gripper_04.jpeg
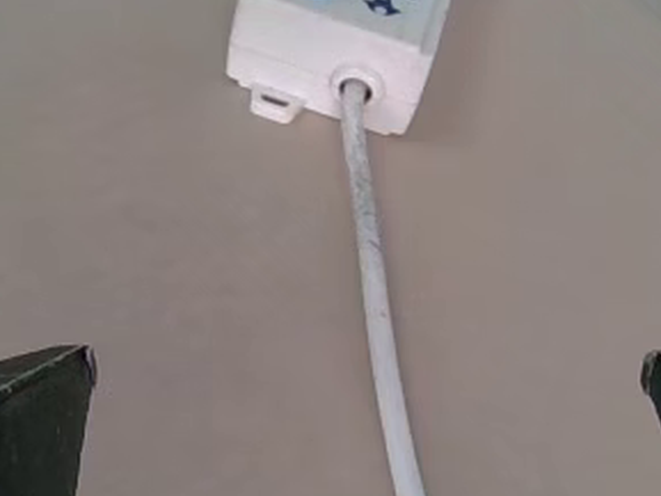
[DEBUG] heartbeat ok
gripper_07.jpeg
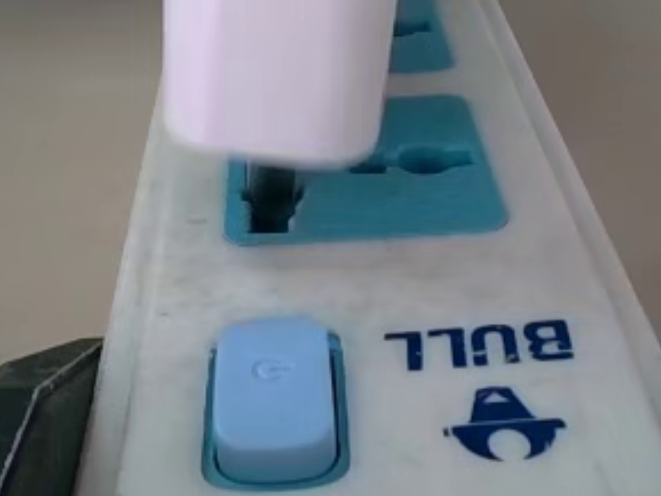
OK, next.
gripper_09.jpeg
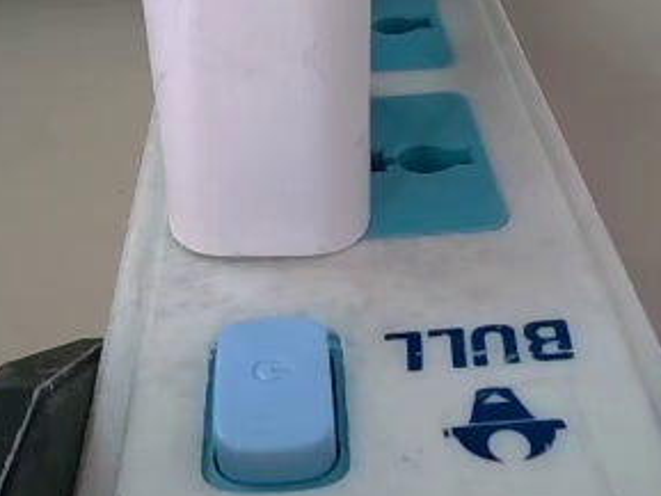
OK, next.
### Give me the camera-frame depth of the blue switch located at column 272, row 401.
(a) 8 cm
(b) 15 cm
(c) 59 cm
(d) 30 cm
(a)

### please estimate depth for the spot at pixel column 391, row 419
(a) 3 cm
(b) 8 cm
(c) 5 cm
(b)

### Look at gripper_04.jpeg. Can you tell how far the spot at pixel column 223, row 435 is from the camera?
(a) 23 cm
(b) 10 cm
(a)

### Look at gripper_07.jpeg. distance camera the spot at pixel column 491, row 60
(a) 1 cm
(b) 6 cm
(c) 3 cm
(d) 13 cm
(d)

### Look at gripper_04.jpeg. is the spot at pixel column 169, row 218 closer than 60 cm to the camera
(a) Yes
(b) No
(a)

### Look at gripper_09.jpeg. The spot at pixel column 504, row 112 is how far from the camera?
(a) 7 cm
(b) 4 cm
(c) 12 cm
(c)

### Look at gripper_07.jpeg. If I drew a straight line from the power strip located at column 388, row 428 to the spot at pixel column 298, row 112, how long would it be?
3 cm.

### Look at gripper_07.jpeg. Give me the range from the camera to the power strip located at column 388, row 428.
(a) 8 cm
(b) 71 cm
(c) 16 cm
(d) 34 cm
(a)

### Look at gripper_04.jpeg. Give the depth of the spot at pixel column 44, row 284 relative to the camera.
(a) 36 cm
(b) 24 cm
(b)

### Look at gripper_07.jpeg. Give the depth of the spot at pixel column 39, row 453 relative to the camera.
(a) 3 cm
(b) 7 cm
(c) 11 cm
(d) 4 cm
(b)

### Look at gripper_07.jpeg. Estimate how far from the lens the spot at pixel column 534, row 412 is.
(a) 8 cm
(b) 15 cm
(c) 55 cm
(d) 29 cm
(a)

